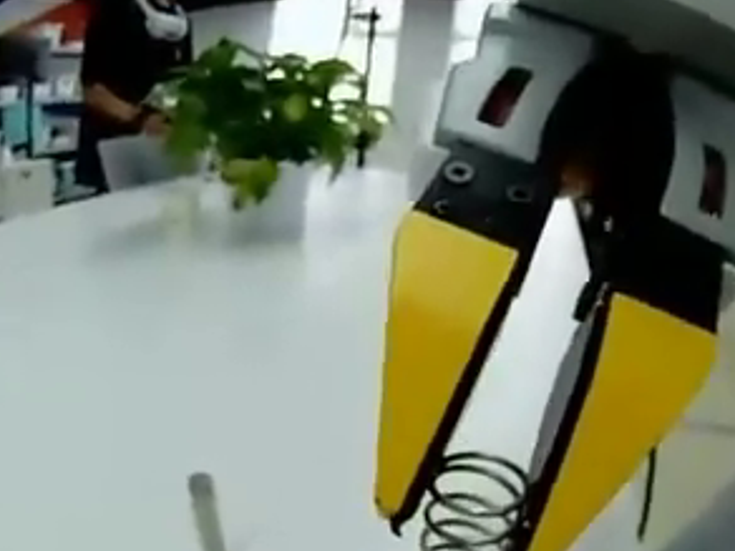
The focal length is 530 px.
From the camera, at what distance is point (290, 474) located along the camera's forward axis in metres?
0.303

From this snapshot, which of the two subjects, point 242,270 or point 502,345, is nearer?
point 502,345

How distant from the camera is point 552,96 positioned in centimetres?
11.0

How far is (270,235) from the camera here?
0.846m

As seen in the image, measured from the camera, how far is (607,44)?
0.119m

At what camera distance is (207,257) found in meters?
0.749

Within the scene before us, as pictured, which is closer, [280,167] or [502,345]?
[502,345]

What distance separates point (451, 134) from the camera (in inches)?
4.05

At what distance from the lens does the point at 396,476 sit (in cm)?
7.2

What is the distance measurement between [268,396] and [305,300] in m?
0.211

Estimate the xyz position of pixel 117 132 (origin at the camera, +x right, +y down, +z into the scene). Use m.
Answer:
(-0.691, -0.400, 1.313)

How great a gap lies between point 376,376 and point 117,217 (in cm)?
82.2

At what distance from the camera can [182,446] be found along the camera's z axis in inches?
12.68

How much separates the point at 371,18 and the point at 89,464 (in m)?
2.314

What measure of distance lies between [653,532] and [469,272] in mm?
1569

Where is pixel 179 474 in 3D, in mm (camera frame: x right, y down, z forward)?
(-118, 115, 295)

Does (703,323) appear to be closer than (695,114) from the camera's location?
Yes

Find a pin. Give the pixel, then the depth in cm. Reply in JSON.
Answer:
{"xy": [207, 527], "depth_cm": 21.3}
